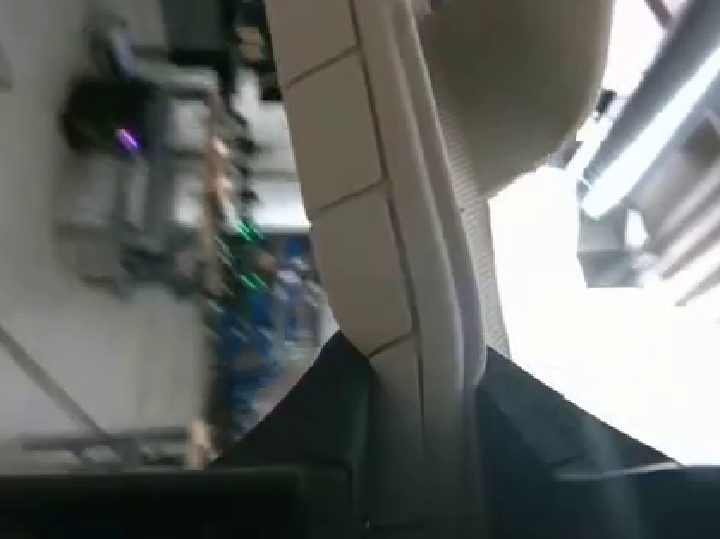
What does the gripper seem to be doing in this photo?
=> Holding a pale, ridged object
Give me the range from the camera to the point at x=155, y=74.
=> I'd estimate 13.9ft.
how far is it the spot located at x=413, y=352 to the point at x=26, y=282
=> Somewhere around 10.4ft.
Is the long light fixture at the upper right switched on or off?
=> The long light fixture is switched on.
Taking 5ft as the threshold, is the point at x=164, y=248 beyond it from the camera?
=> Yes.
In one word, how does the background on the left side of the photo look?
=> Blurry
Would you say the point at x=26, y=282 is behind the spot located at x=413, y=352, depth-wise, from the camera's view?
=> Yes.
